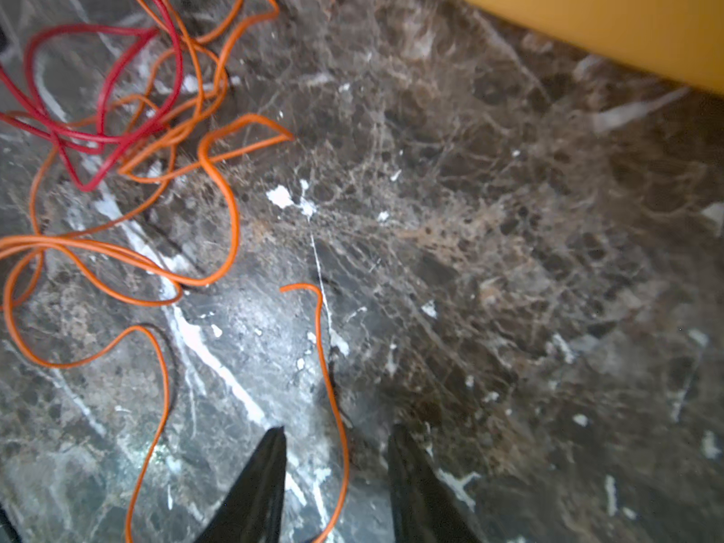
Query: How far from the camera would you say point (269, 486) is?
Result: Seen from the camera, point (269, 486) lies at a depth of 7cm.
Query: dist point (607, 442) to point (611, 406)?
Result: As the crow flies, point (607, 442) to point (611, 406) is 1cm.
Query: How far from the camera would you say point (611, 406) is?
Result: The estimated depth of point (611, 406) from the camera is 9cm.
